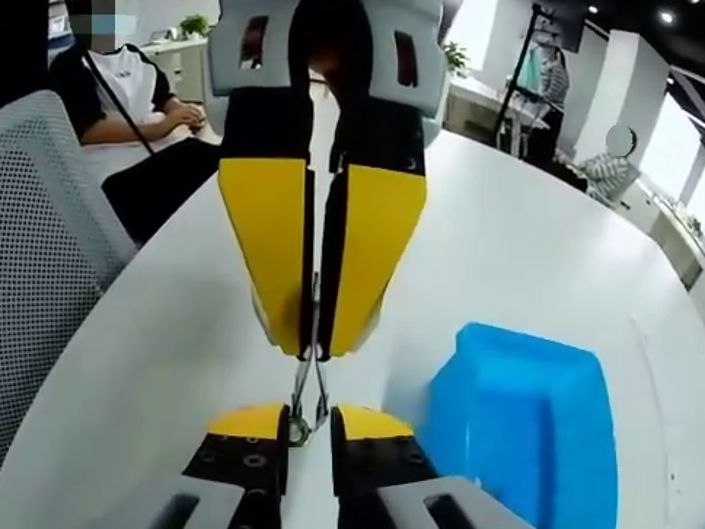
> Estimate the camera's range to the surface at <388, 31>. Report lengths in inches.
That's 3.2 in.
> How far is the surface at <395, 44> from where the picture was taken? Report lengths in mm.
Looks like 80 mm.
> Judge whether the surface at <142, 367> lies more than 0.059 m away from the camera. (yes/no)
yes
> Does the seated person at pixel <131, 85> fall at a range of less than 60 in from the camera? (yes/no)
yes
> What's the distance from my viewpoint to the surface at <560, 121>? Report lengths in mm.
Looks like 1667 mm.
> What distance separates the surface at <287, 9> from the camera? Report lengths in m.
Close to 0.074 m.
